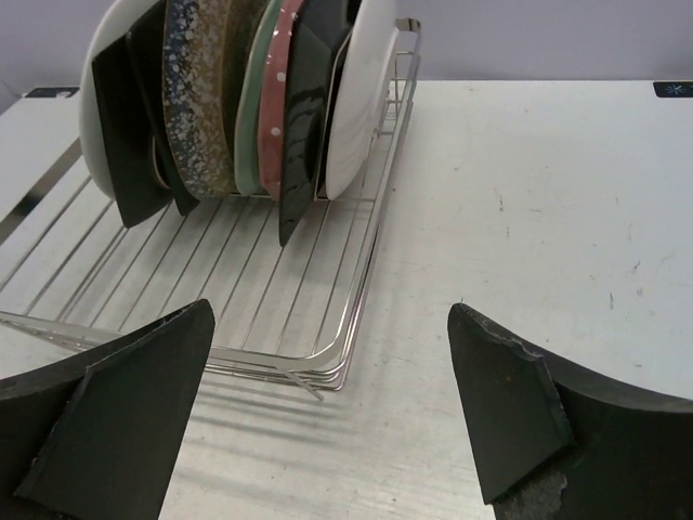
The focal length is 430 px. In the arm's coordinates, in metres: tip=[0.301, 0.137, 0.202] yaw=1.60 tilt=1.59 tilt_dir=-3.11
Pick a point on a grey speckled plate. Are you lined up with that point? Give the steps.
Grey speckled plate: at (208, 33)
Going straight down, the gripper lands at: (383, 465)
Gap right in the picture ≈ -0.082 m
Gap up in the picture ≈ 0.207 m
Picture right, in the arm's axes = (cos(yaw), sin(yaw)) = (cos(1.60), sin(1.60)) = (-0.029, 1.000)
Picture up, in the arm's axes = (-sin(yaw), cos(yaw)) = (-1.000, -0.029)
Move = gap right * picture right + gap up * picture up = -0.082 * (-0.029, 1.000) + 0.207 * (-1.000, -0.029) = (-0.205, -0.088) m
New position = tip + move = (0.301, 0.137) + (-0.205, -0.088) = (0.096, 0.049) m
Length of the move = sqrt((-0.205)^2 + (-0.088)^2) = 0.223 m
Lined up (within 0.02 m)? 0.223 >= 0.02, so no
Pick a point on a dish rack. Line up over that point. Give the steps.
Dish rack: at (85, 278)
Going straight down, the gripper lands at: (383, 465)
Gap right in the picture ≈ -0.309 m
Gap up in the picture ≈ 0.192 m
Picture right, in the arm's axes = (cos(yaw), sin(yaw)) = (cos(1.60), sin(1.60)) = (-0.029, 1.000)
Picture up, in the arm's axes = (-sin(yaw), cos(yaw)) = (-1.000, -0.029)
Move = gap right * picture right + gap up * picture up = -0.309 * (-0.029, 1.000) + 0.192 * (-1.000, -0.029) = (-0.183, -0.315) m
New position = tip + move = (0.301, 0.137) + (-0.183, -0.315) = (0.118, -0.178) m
Length of the move = sqrt((-0.183)^2 + (-0.315)^2) = 0.364 m
Already lined up (within 0.02 m)? 0.364 >= 0.02, so no
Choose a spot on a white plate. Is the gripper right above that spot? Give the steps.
White plate: at (366, 65)
Going straight down, the gripper lands at: (383, 465)
Gap right in the picture ≈ 0.015 m, after correcting for the viewing angle (in raw pixels, the point is left of the landing spot)
Gap up in the picture ≈ 0.237 m
Picture right, in the arm's axes = (cos(yaw), sin(yaw)) = (cos(1.60), sin(1.60)) = (-0.029, 1.000)
Picture up, in the arm's axes = (-sin(yaw), cos(yaw)) = (-1.000, -0.029)
Move = gap right * picture right + gap up * picture up = 0.015 * (-0.029, 1.000) + 0.237 * (-1.000, -0.029) = (-0.237, 0.008) m
New position = tip + move = (0.301, 0.137) + (-0.237, 0.008) = (0.064, 0.145) m
Length of the move = sqrt((-0.237)^2 + 0.008^2) = 0.237 m
Lined up (within 0.02 m)? 0.237 >= 0.02, so no
